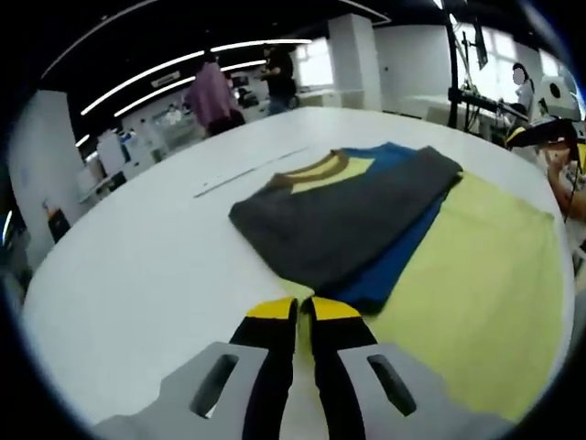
Query: The point at <379, 119> vs the point at <320, 252>, which is nearer the lens?
Result: the point at <320, 252>
Query: The point at <216, 149> vs the point at <307, 113>, which is nearer the lens?
Result: the point at <216, 149>
Query: The point at <279, 190> vs the point at <467, 222>, which is nearer the lens?
Result: the point at <467, 222>
Query: Give the depth of the point at <416, 258> relative to the camera. Give it in centimeters.
Result: roughly 14.2 centimeters
